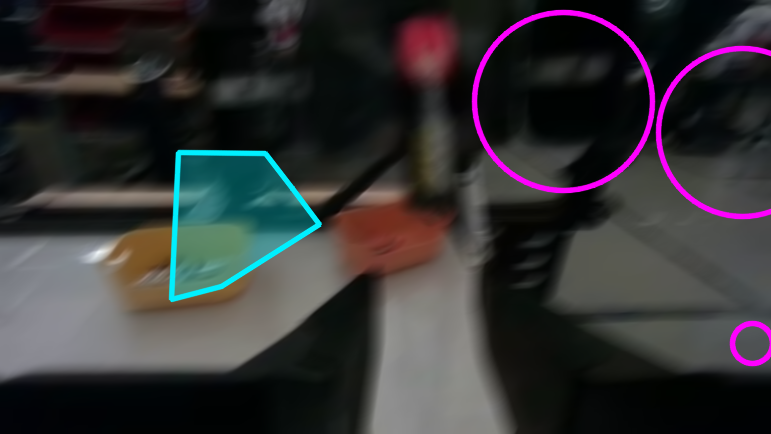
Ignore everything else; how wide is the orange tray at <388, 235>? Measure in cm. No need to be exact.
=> 16 cm.
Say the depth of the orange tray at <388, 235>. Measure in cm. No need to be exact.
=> 61 cm.
